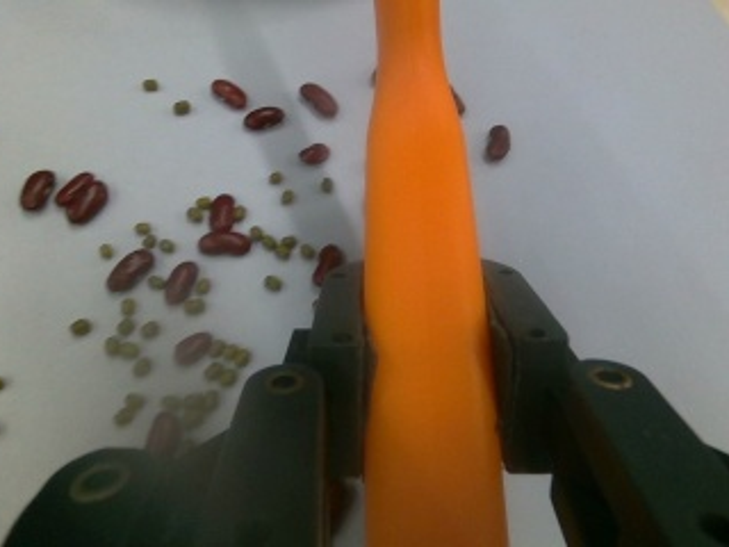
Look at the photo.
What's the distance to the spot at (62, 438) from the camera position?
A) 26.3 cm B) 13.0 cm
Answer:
B
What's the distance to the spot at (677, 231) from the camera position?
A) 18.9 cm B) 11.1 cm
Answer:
A
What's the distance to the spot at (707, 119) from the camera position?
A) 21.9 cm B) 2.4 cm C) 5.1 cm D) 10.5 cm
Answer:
A
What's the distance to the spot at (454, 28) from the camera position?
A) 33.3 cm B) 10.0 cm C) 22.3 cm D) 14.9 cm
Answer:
C
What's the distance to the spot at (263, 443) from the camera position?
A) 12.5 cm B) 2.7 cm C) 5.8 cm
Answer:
C
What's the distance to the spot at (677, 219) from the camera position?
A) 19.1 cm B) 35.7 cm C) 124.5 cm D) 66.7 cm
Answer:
A
